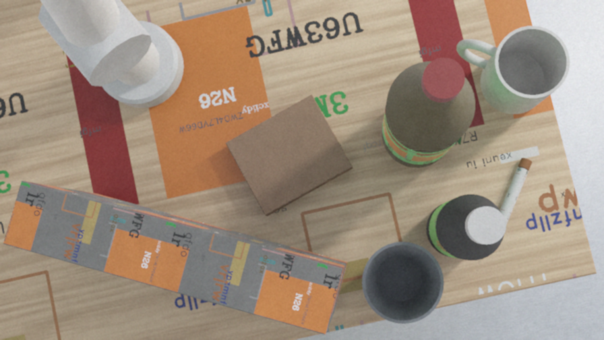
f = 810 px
Which of the bottle at [466, 227] or the marker at [515, 187] is the shorter distance from the camera? Tell me briefly. The bottle is in front.
For the surface at [559, 97] and the box at [177, 254], whose distance to the camera is larger? Tell me briefly. It's the surface at [559, 97].
The surface at [91, 249] is how far from the camera? A rough figure will do. Tell me briefly. Maybe 691 mm.
Okay, the surface at [113, 23] versus the surface at [116, 283]: which one's closer to the camera? Tell me briefly. The surface at [113, 23] is closest.
How far is the surface at [255, 134] from where the picture was taken? A rough figure will do. Tell me briefly. 869 mm or so.
From this vantage point, how far off is the surface at [327, 144]? A rough figure will do. Tell me briefly. About 862 mm from the camera.
For this image, determine the depth of the surface at [289, 124]. A rough figure will do. Tell me briefly. Around 867 mm.
